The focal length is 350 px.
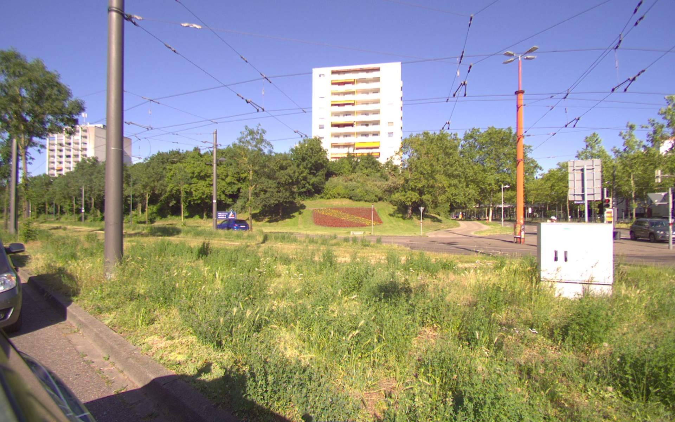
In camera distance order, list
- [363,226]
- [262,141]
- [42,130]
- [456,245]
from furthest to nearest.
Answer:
[363,226]
[262,141]
[456,245]
[42,130]

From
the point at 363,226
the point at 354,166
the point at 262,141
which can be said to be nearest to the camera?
the point at 262,141

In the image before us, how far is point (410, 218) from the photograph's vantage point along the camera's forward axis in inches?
1894

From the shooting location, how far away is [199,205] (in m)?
65.3

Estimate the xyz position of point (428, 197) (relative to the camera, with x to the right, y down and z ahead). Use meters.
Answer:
(12.39, -1.50, 45.10)

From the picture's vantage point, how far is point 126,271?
6.70m

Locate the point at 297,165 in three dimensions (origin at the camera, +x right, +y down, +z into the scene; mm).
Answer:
(-5162, -6411, 52659)

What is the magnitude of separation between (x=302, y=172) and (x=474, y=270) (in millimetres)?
43292

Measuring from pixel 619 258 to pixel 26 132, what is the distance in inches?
821

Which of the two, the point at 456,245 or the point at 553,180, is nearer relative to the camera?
the point at 456,245

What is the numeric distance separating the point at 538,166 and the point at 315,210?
4805 cm

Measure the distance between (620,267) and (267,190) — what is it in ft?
128

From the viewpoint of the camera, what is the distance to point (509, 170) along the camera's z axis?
67.1 meters

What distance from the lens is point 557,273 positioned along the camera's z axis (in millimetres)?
6485

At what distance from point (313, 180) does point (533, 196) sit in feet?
180

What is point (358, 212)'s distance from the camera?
48982mm

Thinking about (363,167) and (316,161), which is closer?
(316,161)

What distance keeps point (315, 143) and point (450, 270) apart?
4608cm

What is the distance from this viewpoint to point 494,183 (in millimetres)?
67594

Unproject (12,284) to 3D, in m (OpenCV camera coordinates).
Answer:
(-4.09, 0.93, 4.49)

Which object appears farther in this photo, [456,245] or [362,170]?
[362,170]

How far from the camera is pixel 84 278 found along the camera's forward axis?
259 inches

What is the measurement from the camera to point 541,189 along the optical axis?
78824 millimetres
